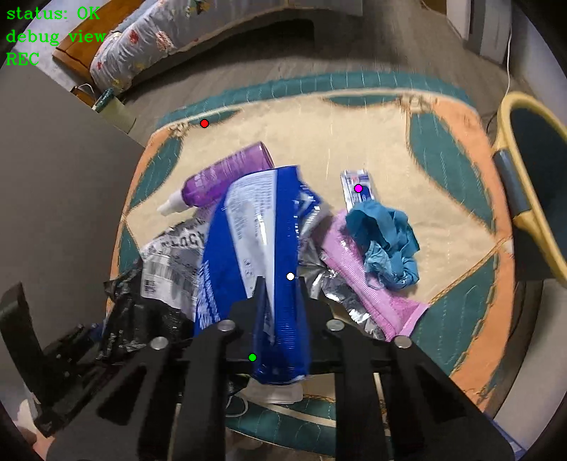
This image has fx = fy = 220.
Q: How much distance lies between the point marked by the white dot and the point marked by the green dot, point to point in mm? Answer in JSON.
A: {"result_mm": 56}
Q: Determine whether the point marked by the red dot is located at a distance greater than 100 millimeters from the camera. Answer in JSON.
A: {"result": true}
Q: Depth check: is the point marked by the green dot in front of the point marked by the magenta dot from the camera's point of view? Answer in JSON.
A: {"result": true}
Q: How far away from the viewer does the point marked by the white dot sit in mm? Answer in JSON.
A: {"result_mm": 114}
